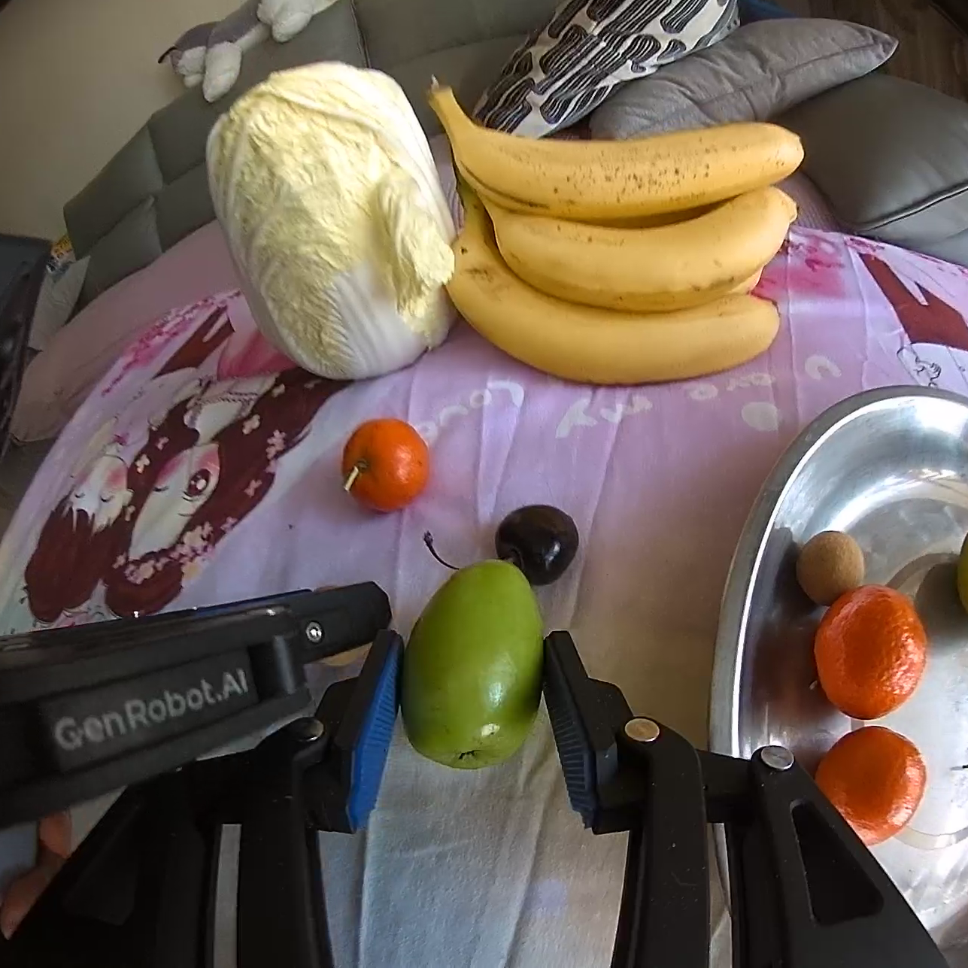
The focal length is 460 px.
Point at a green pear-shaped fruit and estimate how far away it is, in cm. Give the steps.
Location: (473, 656)
Opposite edges: (404, 660), (541, 667)
Apparent size = √((541 - 404)² + (667 - 660)²) = 137 px
Real size ≈ 3.4 cm
Depth = focal length · real size / apparent size = 460 · 3.4 / 137 = 11.4 cm
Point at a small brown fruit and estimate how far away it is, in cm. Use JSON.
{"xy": [832, 559], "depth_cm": 11.2}
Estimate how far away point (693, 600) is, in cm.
14.0
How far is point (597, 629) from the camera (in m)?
0.146
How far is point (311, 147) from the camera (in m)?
0.123
